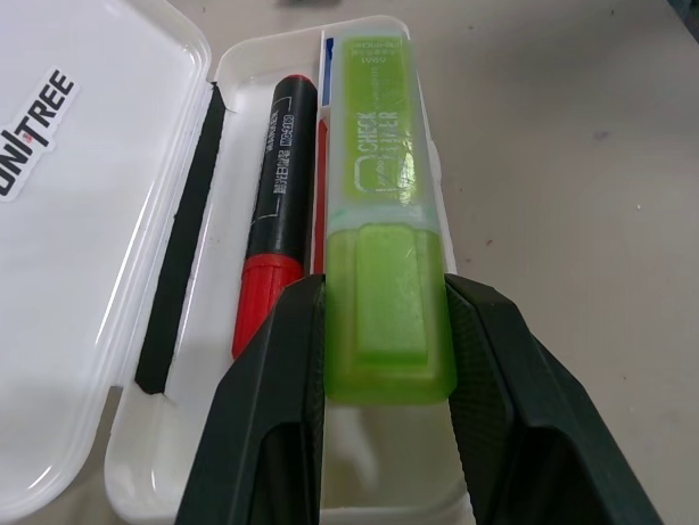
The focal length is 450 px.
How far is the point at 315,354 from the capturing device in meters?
0.072

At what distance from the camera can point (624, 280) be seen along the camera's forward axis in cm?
12.9

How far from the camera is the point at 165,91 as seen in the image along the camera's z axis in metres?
0.170

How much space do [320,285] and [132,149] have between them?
3.75 inches

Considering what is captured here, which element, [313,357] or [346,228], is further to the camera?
[346,228]

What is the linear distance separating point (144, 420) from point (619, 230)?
0.496 ft

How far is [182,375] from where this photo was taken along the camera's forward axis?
133 mm

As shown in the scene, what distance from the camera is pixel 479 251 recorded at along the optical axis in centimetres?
13.3

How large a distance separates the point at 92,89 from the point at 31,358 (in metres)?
0.086

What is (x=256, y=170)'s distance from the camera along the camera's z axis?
6.90 inches

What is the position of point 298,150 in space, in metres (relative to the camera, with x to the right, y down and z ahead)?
(-0.016, -0.035, 0.142)

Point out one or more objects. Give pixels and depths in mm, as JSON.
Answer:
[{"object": "green highlighter", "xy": [380, 214], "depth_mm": 102}]

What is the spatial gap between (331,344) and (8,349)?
3.10 inches

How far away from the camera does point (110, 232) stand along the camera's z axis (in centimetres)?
13.4

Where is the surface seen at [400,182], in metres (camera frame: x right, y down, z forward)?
(0.012, -0.019, 0.108)

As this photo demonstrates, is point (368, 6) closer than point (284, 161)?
No

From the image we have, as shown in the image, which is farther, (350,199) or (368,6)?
(368,6)

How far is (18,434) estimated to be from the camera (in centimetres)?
10.2
